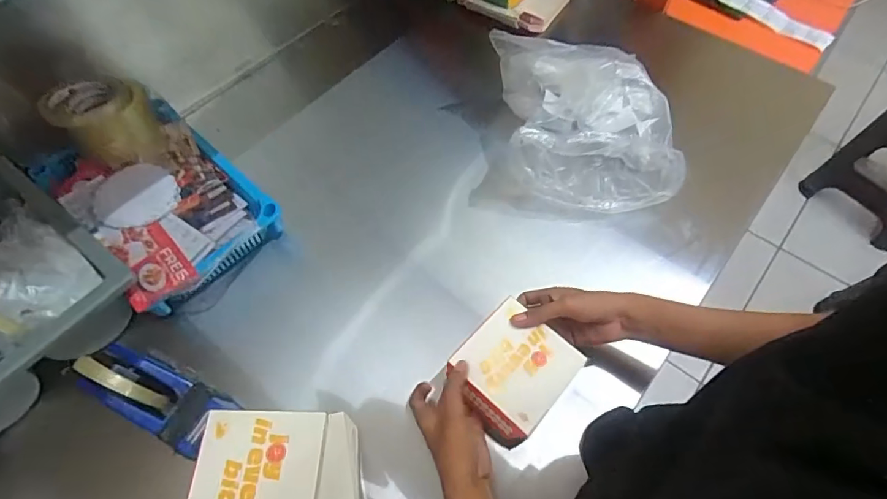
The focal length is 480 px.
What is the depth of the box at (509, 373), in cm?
52.1
